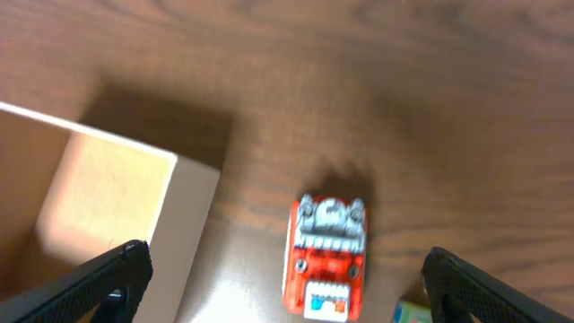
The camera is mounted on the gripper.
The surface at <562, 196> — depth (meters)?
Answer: About 0.272 m
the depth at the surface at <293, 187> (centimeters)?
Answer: About 29.6 cm
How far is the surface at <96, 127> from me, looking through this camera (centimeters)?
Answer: About 32.5 cm
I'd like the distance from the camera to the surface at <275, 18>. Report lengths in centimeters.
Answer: About 32.8 cm
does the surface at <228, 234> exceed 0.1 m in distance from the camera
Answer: Yes
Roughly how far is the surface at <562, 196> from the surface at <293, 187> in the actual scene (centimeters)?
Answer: About 25.5 cm
